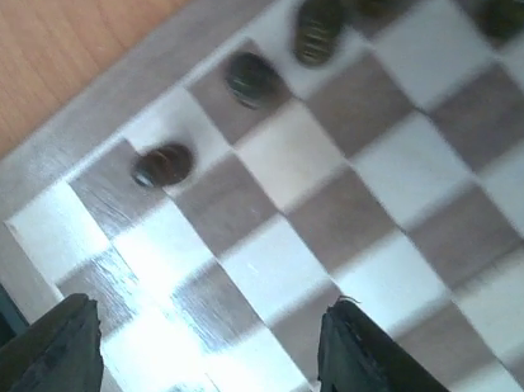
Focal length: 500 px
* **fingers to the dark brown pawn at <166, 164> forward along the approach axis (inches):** 2.7
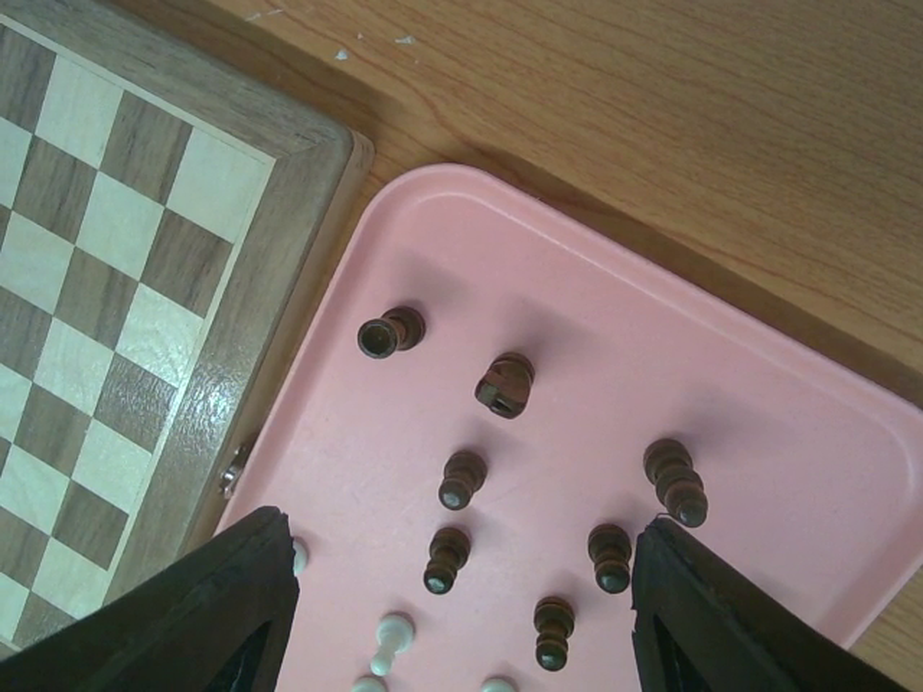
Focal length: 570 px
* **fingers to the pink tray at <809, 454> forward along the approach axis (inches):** 3.5
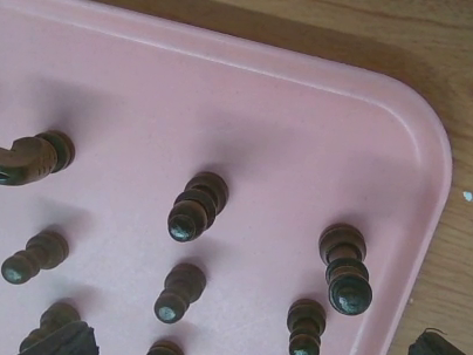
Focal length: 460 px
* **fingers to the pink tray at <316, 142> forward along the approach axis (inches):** 3.5
